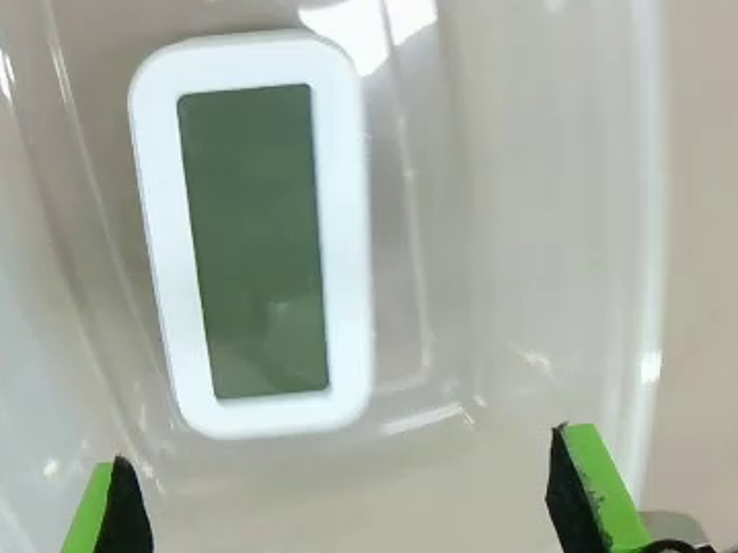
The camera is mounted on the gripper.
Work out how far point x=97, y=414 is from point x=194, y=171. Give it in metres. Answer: around 0.135 m
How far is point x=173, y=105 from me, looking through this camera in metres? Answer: around 0.208 m
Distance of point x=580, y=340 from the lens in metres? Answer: around 0.333 m
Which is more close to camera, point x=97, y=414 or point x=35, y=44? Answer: point x=35, y=44
